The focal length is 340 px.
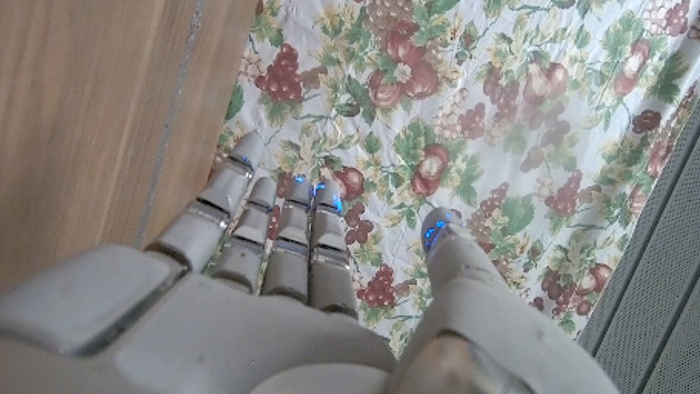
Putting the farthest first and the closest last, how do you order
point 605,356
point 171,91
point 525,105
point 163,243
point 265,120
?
point 605,356 > point 525,105 > point 265,120 > point 171,91 > point 163,243

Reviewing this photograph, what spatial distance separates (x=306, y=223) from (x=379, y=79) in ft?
1.682

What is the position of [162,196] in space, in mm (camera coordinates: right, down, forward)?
(-215, 0, 385)

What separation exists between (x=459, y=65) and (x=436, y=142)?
13.0 cm

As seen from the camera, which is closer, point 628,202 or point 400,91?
point 400,91

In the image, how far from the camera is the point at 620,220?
73.5 centimetres

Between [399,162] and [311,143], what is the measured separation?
0.167 m

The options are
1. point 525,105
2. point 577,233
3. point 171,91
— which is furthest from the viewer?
point 577,233

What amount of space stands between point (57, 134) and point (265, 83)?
437 mm

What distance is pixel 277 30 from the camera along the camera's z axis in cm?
58.5

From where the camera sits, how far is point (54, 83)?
170mm

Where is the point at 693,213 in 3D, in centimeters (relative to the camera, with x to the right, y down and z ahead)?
(121.9, 5.6, 128.0)

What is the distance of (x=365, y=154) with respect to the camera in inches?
25.27

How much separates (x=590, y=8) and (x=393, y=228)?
50.4 cm

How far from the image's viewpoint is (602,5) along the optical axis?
25.60 inches

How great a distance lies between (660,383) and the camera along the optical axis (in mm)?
1187

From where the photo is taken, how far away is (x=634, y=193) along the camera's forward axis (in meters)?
0.725

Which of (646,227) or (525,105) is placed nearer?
(525,105)

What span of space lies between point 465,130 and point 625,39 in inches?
12.91

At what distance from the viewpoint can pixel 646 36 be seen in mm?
674

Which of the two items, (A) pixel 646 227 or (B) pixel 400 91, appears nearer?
(B) pixel 400 91

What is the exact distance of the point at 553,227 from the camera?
2.383ft

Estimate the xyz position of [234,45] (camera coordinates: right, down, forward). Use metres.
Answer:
(-0.167, -0.200, 0.497)
